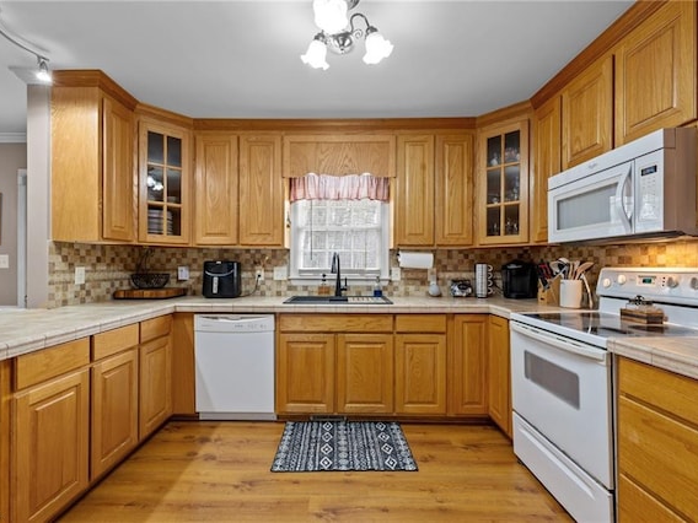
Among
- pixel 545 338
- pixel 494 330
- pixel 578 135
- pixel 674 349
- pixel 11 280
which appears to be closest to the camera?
pixel 674 349

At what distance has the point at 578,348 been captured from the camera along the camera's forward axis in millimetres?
1510

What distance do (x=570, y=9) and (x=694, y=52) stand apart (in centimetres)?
56

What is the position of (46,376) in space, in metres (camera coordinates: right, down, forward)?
(-1.26, 0.48, 1.46)

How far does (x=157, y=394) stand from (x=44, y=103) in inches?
78.3

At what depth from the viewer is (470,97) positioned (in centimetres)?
253

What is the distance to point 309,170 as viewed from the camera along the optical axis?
288 centimetres

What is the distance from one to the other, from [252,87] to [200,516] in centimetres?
245

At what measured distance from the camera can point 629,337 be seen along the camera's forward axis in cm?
141

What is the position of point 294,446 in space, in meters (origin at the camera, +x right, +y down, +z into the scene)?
(-0.35, 1.17, 2.24)

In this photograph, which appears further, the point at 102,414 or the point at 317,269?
the point at 317,269

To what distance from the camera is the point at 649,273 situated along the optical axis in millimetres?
1838

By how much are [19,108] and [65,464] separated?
2627 millimetres

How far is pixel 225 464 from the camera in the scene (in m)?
2.04

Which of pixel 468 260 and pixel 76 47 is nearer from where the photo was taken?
pixel 76 47

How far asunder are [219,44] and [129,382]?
196 centimetres

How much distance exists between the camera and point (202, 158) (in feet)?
9.34

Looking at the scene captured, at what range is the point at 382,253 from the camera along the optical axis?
3190 millimetres

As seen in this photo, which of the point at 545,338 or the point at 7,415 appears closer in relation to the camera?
the point at 7,415

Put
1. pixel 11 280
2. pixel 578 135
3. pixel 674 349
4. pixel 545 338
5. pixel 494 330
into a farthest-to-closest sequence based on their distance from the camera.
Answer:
pixel 11 280 > pixel 494 330 > pixel 578 135 > pixel 545 338 > pixel 674 349

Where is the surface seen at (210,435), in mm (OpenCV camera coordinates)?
(-934, 1173, 2386)

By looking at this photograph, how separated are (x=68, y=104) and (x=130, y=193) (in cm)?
62

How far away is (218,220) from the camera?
2857mm
